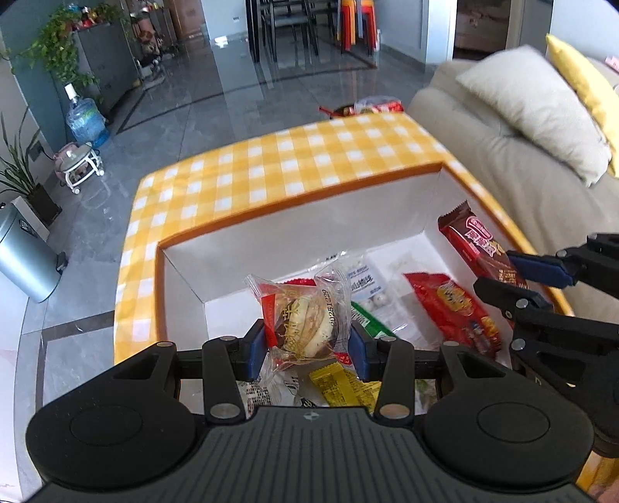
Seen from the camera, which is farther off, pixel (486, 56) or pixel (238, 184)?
Pixel (486, 56)
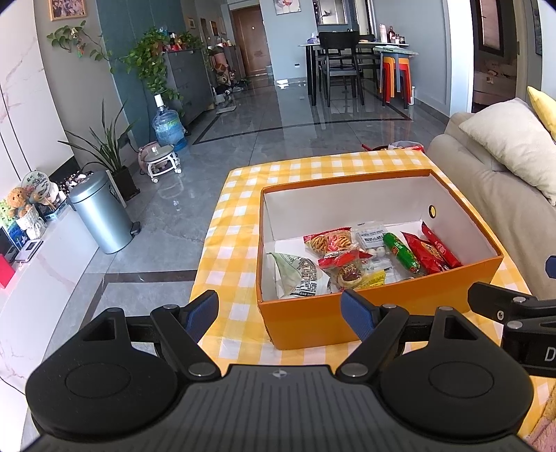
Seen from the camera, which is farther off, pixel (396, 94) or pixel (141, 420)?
Pixel (396, 94)
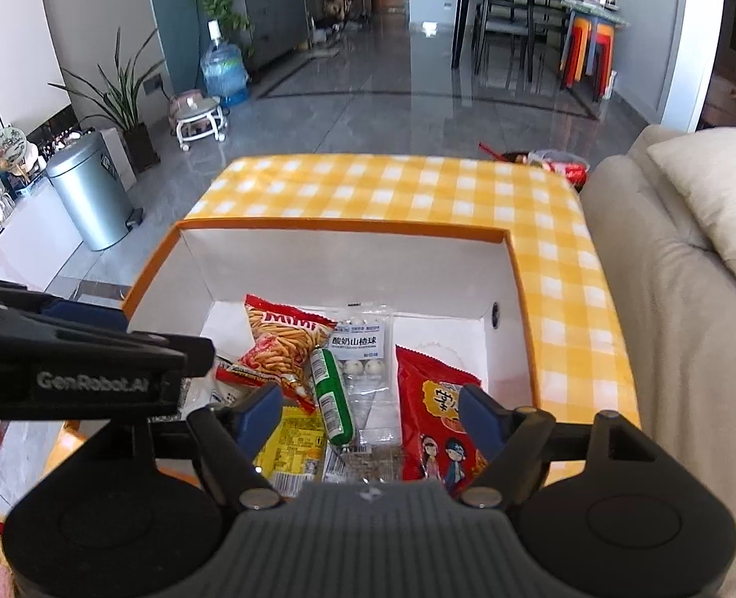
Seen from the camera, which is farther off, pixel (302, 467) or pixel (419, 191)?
Pixel (419, 191)
